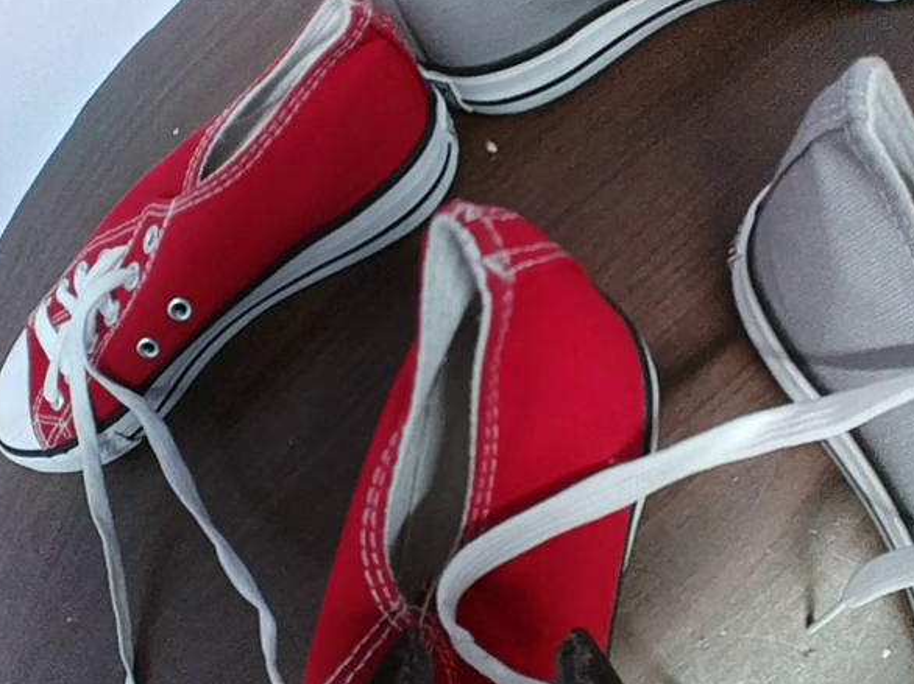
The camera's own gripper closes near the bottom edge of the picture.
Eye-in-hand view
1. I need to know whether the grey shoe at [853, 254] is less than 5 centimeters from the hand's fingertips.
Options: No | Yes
No
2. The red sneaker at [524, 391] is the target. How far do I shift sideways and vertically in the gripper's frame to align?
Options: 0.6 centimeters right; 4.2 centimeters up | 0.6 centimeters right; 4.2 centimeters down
0.6 centimeters right; 4.2 centimeters up
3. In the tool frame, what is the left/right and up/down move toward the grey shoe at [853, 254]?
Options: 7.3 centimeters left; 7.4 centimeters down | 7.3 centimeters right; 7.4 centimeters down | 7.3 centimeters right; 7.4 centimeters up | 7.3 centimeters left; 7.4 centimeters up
7.3 centimeters right; 7.4 centimeters up
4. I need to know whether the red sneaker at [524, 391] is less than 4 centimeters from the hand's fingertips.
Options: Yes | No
No
